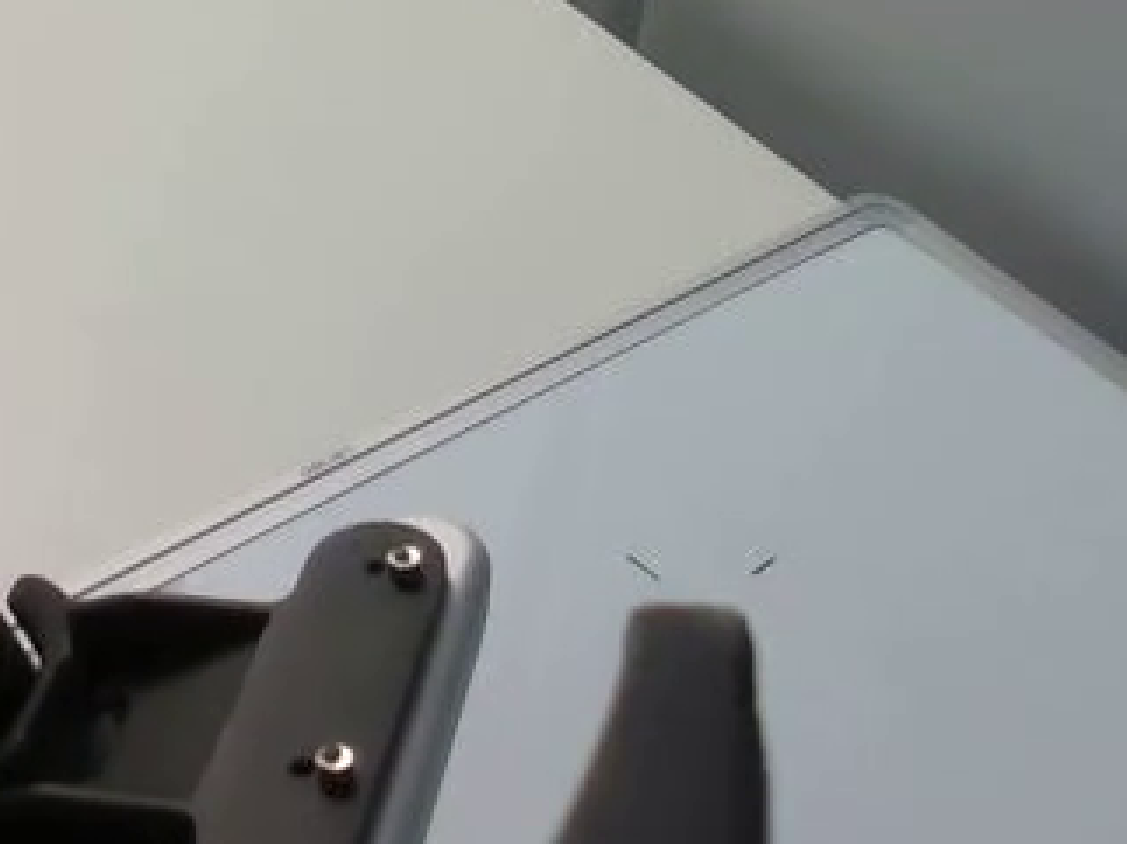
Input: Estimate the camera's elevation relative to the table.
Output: 488 millimeters
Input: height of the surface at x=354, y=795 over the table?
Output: 227 millimeters
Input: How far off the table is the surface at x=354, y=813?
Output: 227 millimeters
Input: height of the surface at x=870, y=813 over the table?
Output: 0 millimeters
